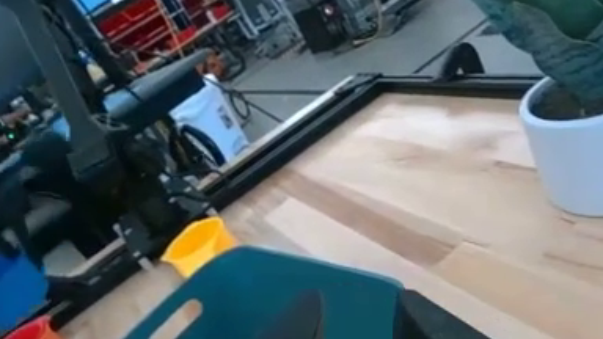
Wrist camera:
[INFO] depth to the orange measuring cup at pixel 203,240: 578 mm
